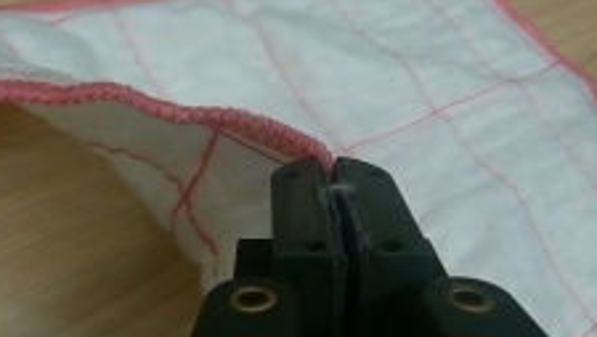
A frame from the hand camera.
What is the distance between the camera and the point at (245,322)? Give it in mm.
67 millimeters
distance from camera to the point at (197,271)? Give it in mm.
161 millimeters
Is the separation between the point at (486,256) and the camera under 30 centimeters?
yep
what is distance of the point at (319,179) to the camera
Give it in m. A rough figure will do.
0.10 meters
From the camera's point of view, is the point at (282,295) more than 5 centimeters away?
yep
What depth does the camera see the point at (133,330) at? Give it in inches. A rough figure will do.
6 inches
